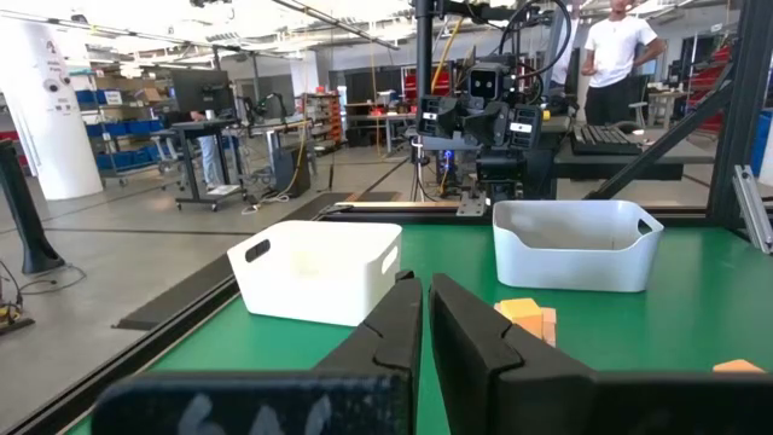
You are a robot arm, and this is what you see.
**The orange-yellow block at pixel [522, 309] right of the gripper? Reply YES or NO.**
YES

**What is the up/down distance the TCP must travel in the tool frame to align with the orange-yellow block at pixel [522, 309]? Answer in a sentence.**
Measured in the wrist cam image, the orange-yellow block at pixel [522, 309]'s vertical distance from the end effector's aim line is 15.3 centimeters down.

**Compute the distance along the gripper's forward axis from the finger tips to the orange-yellow block at pixel [522, 309]. Answer in a sentence.**
Looking down the gripper's axis, the fingertips are behind the orange-yellow block at pixel [522, 309] by 22.7 centimeters.

